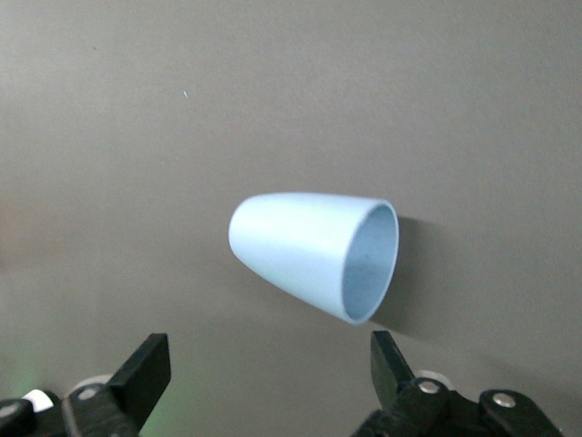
Q: Based on the wrist camera image, which vertical direction must the end effector shift to point directly at the cup?
up

Give the lateral move that would center the gripper on the cup. In centimeters, please.
2.8 centimetres right

Please tell me the depth of the cup as seen from the camera. In centimeters, please.
19.8 centimetres

